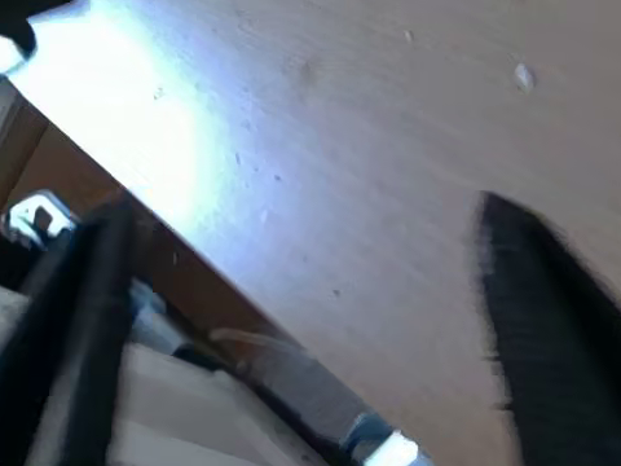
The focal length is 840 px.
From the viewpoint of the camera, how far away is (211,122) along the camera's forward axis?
0.560 meters

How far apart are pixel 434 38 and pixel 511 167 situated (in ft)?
0.295

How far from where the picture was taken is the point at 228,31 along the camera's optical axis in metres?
0.573

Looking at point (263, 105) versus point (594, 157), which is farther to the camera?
point (263, 105)

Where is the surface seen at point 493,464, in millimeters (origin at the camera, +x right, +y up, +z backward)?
(79, -101, -374)

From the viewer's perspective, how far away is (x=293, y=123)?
0.509 meters

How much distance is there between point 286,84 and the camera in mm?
522

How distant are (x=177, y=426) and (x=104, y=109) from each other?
327mm

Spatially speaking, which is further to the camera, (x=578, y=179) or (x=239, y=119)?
(x=239, y=119)

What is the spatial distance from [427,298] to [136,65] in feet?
1.089

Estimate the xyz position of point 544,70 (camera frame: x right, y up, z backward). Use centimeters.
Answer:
(10.9, 7.7, -40.8)

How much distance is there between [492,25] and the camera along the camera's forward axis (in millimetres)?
429

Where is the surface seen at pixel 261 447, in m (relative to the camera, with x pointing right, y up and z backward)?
(-0.027, -0.115, -0.446)

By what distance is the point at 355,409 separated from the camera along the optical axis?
0.470 meters

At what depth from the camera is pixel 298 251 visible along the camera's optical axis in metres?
0.482

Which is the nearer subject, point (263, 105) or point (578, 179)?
point (578, 179)

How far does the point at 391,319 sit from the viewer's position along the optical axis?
42.9cm

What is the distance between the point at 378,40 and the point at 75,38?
0.333 m

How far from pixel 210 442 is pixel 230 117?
22.7cm

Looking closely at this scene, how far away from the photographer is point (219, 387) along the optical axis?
1.639ft

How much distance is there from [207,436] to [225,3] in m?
0.309
